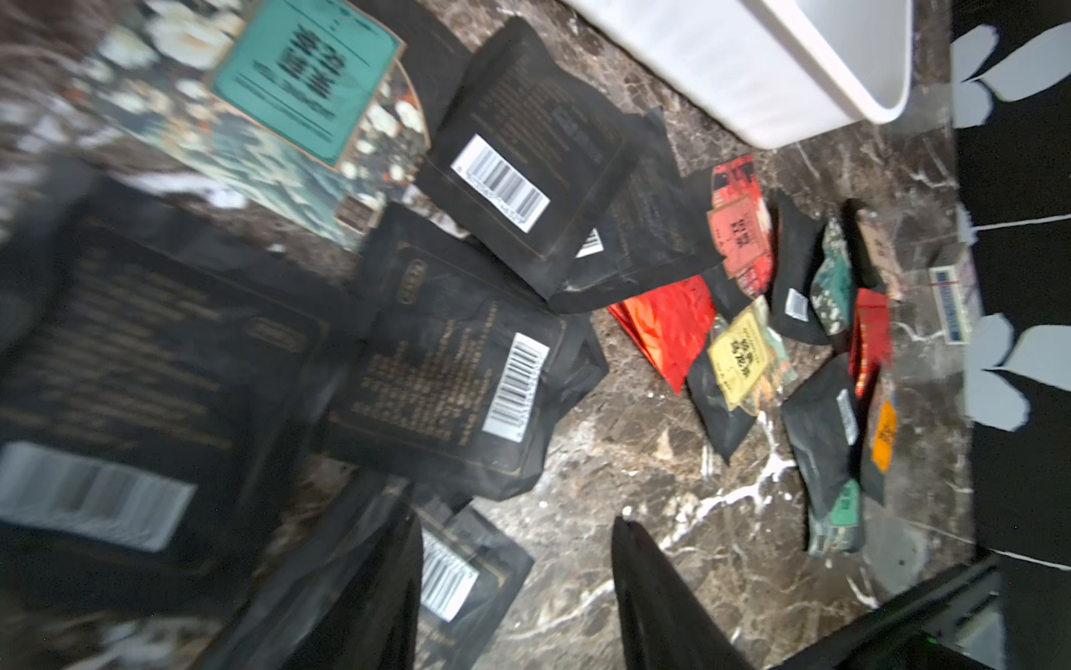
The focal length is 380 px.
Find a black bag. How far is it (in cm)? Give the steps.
Position in the image: (530, 163)
Endpoints: (458, 94), (602, 219)
Size in the image = √((602 - 458)² + (219 - 94)²) = 191 px
Actual size ≈ 7.0 cm
Distance from the camera = focal length × actual size / size in the image = 380 × 7.0 / 191 = 13.9 cm
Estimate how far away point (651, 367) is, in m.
0.189
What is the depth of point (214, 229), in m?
0.102
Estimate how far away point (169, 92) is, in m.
0.101
